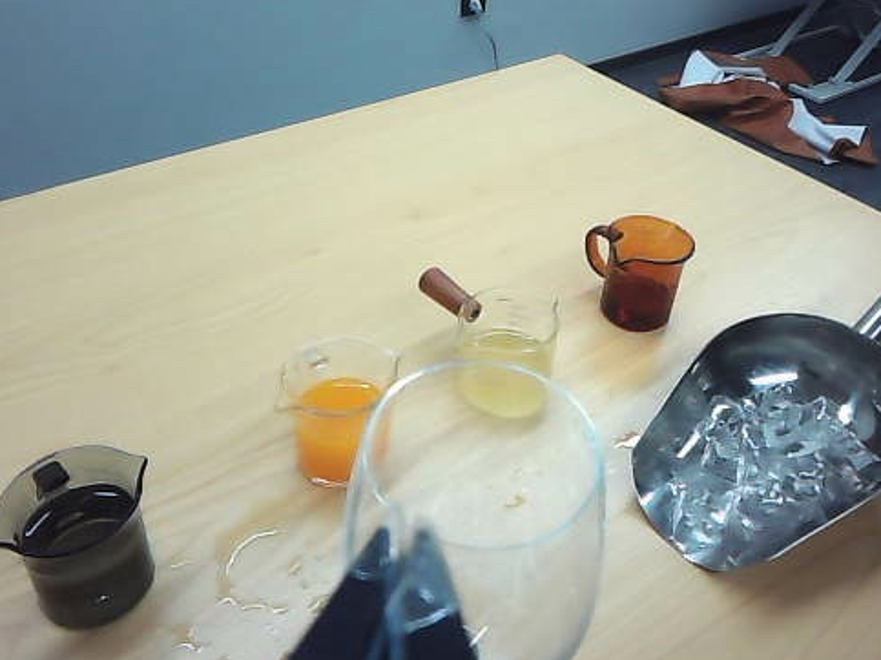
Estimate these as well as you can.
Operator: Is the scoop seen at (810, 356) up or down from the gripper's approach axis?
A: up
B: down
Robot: B
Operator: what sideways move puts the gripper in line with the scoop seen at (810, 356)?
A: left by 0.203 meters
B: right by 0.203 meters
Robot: B
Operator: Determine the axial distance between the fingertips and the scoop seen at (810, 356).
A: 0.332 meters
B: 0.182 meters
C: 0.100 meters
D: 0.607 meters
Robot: A
